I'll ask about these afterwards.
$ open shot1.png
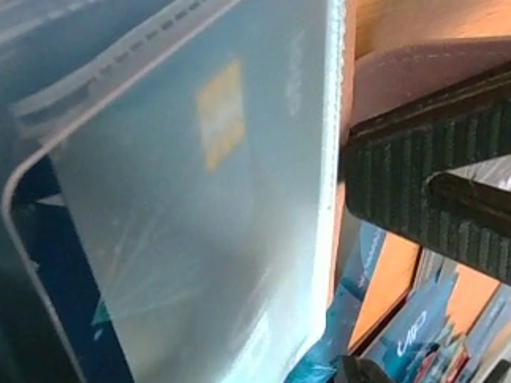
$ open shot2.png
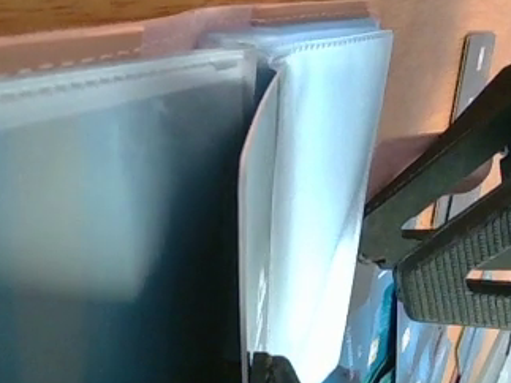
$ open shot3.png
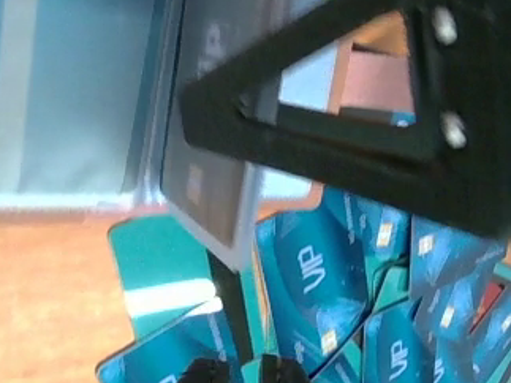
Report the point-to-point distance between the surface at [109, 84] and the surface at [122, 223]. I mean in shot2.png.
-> 0.019 meters
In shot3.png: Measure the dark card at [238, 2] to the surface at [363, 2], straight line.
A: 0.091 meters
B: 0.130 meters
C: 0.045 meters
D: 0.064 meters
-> C: 0.045 meters
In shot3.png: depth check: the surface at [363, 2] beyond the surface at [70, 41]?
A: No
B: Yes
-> A: No
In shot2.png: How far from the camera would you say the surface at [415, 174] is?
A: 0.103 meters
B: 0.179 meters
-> B: 0.179 meters
